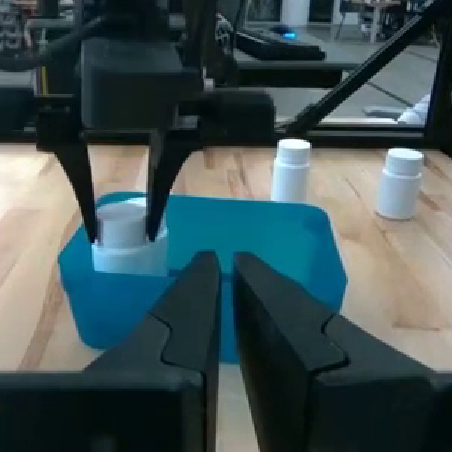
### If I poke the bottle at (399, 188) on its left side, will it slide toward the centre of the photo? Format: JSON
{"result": "no"}

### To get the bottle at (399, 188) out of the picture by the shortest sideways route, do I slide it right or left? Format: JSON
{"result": "right"}

